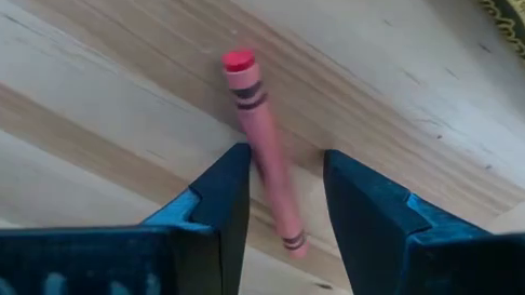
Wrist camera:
- If the pink-red crayon at pixel (x=260, y=138) is pushed straight away from the yellow crayon at pixel (x=509, y=5), which way does the pink-red crayon at pixel (x=260, y=138) slide in the image, right or left?
- left
- With x increasing rightward, is the step dx from the image centre to the yellow crayon at pixel (x=509, y=5) positive?
- yes
